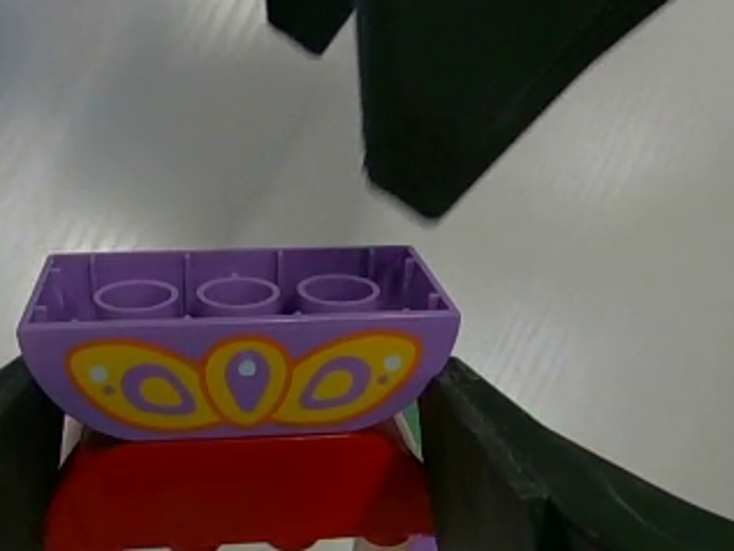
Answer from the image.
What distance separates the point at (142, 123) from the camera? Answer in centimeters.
Roughly 29.5 centimeters from the viewpoint.

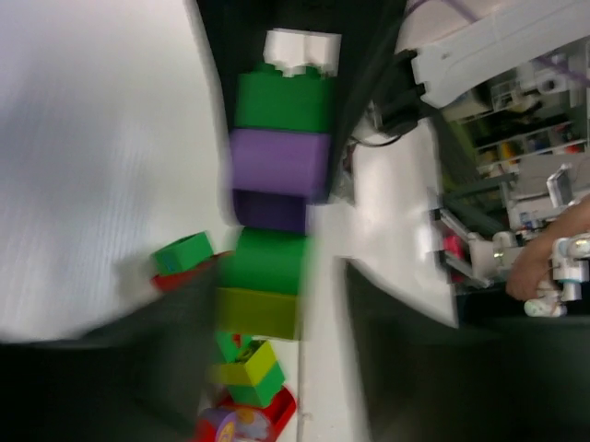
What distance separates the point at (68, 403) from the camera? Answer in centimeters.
Roughly 4.9 centimeters from the viewpoint.

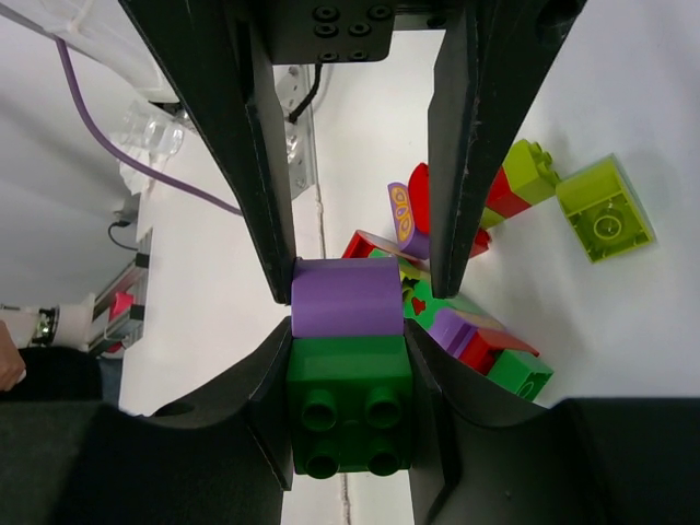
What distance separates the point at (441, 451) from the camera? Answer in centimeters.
Roughly 7.6 centimeters from the viewpoint.

